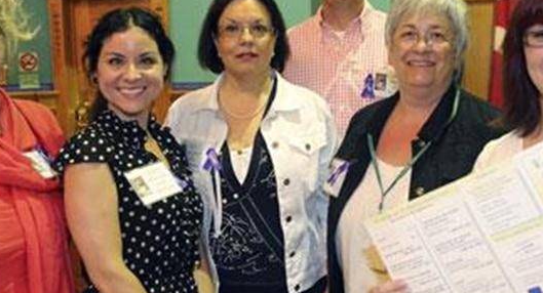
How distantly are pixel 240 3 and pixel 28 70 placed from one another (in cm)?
476

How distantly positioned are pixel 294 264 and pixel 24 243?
33.6 inches

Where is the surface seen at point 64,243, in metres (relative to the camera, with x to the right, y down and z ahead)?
(-0.53, 0.25, 1.86)

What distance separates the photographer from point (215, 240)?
2.24 m

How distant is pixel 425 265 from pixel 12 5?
1.20m

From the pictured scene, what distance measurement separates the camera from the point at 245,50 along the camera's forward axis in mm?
2336

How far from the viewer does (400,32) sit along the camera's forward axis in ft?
6.68

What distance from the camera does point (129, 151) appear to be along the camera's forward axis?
1889mm

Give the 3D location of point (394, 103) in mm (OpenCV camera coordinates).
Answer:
(374, -129, 2158)

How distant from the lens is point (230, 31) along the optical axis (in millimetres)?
2365

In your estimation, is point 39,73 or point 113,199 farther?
point 39,73

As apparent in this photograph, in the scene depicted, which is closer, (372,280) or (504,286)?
(504,286)

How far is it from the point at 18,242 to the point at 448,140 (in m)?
1.12

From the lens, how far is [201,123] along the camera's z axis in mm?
2356

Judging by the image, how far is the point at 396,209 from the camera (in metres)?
1.35

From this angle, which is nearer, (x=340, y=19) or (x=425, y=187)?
(x=425, y=187)

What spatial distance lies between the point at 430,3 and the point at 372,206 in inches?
23.3

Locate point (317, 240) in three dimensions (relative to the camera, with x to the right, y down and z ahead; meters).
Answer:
(0.15, 0.31, 2.34)

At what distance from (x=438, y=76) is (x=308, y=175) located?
541 millimetres

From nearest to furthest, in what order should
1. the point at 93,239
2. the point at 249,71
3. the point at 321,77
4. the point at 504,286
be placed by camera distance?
the point at 504,286, the point at 93,239, the point at 249,71, the point at 321,77

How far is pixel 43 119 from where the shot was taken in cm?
199

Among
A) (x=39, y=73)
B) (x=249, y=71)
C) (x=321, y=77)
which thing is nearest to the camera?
(x=249, y=71)

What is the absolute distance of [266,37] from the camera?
238 cm
